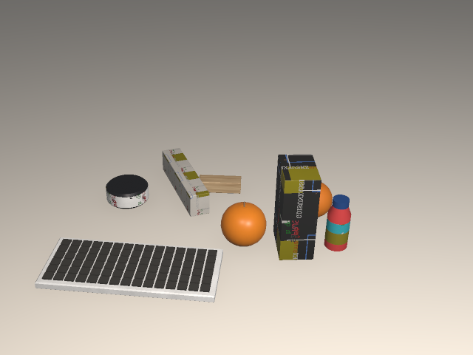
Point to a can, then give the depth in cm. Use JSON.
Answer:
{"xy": [127, 191], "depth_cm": 127.3}

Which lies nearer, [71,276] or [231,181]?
[71,276]

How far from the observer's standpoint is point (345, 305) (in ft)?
3.46

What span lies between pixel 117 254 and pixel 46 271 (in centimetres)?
12.2

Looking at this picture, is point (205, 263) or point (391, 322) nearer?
point (391, 322)

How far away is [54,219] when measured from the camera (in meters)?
1.25

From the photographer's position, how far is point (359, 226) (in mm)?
1249

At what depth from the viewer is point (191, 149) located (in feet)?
4.93

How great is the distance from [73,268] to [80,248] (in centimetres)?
5.8

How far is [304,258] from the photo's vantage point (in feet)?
3.79

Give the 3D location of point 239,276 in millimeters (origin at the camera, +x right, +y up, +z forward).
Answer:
(4, -171, 1112)

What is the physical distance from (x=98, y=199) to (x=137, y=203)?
9.0 cm

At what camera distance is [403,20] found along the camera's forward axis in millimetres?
2424

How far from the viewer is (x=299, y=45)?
7.061 feet

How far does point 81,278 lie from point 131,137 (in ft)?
1.79

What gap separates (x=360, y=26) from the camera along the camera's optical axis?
2.34 m

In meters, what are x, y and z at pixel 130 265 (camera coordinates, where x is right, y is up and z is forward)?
(-0.182, -0.152, 1.103)

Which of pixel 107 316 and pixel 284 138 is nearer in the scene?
pixel 107 316
